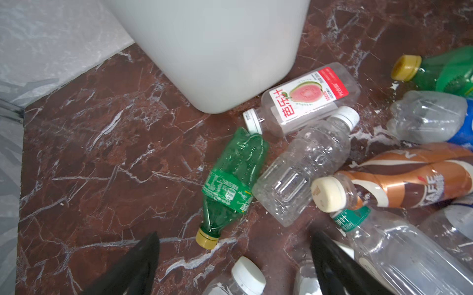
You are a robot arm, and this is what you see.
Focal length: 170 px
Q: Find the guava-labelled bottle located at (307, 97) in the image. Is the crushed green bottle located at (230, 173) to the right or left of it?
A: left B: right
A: A
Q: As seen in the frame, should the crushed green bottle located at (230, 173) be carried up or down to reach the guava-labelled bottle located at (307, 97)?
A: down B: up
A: B
